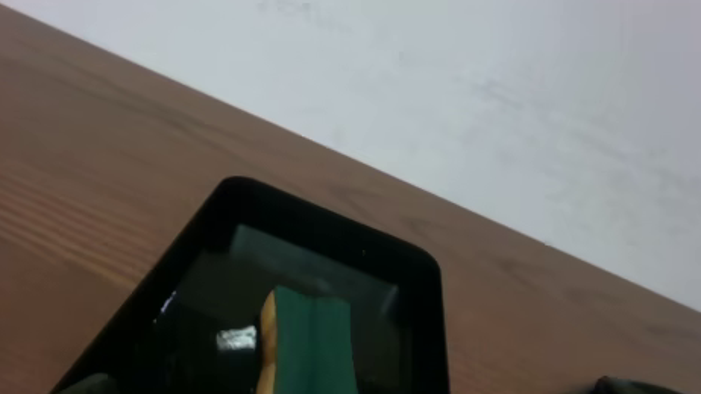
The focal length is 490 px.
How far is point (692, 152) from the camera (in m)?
0.555
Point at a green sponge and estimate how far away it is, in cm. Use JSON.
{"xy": [314, 385], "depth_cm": 27.3}
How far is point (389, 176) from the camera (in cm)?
61.3
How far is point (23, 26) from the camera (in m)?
0.563
